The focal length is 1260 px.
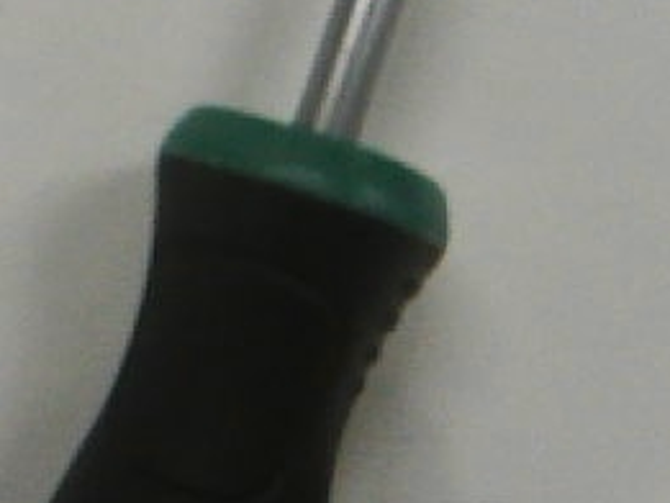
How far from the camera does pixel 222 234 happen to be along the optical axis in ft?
0.330

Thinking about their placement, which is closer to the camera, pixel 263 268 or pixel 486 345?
pixel 263 268

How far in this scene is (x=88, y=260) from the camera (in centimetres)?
11.9

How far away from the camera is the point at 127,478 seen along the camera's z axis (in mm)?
100

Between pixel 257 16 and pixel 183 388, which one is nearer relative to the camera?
pixel 183 388

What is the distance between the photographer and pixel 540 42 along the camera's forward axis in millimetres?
125

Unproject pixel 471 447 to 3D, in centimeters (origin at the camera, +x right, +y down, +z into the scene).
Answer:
(1.3, 1.9, 12.5)

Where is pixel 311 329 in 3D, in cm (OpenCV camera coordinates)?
(-0.2, 0.6, 10.2)

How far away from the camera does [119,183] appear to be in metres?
0.120

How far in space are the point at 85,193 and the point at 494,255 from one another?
0.129ft

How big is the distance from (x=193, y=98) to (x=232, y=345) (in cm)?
3.2

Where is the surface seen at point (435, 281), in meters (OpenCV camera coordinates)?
(0.010, 0.003, 0.125)

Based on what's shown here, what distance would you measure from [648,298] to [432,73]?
30mm

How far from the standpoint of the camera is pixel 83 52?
120 mm

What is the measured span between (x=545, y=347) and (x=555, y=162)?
0.018m

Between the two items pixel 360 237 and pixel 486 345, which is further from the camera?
pixel 486 345

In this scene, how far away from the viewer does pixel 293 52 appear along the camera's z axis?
0.403 ft

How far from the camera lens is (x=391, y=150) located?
0.124 m

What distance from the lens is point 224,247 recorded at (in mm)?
100

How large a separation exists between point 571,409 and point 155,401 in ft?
0.152
